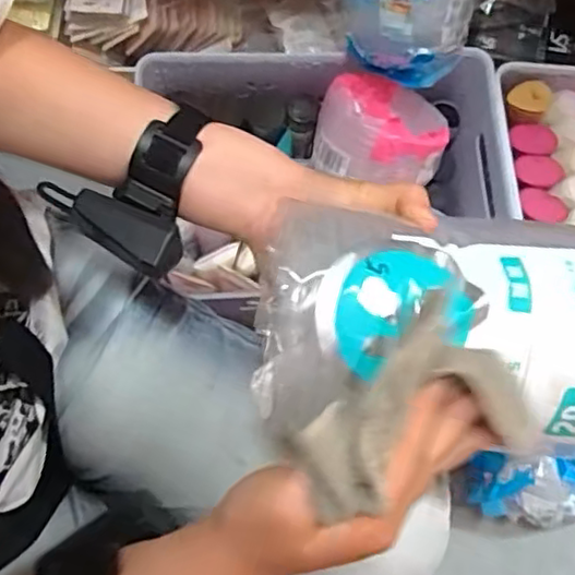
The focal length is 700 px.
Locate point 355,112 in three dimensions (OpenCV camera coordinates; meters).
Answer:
(0.071, -0.184, 0.720)

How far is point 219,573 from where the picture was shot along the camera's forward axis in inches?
13.12

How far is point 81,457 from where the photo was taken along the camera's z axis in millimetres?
514

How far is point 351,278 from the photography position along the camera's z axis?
33.1 centimetres

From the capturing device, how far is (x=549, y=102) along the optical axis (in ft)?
2.578

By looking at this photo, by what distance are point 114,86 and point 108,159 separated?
4.6cm

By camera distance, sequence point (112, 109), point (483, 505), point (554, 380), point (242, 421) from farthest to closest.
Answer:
point (483, 505) → point (242, 421) → point (112, 109) → point (554, 380)

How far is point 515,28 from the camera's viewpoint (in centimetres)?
81.5

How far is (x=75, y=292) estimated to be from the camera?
522mm

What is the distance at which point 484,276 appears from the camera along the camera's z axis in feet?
1.134

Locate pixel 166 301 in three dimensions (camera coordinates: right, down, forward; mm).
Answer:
(-94, 10, 543)

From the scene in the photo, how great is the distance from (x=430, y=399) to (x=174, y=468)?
23.4cm

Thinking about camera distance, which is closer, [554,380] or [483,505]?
[554,380]

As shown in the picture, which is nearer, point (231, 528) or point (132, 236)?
point (231, 528)

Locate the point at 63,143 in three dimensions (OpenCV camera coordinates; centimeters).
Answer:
(-13.4, -8.7, 41.0)

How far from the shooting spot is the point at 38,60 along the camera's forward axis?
1.318ft

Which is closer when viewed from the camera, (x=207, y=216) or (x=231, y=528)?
(x=231, y=528)

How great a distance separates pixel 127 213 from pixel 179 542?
7.48 inches

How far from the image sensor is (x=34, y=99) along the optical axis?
39.8cm

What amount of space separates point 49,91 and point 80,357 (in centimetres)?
19.6

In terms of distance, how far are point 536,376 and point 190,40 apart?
0.644m

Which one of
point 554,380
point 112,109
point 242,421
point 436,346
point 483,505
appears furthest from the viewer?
point 483,505

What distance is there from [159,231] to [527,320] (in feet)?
0.695
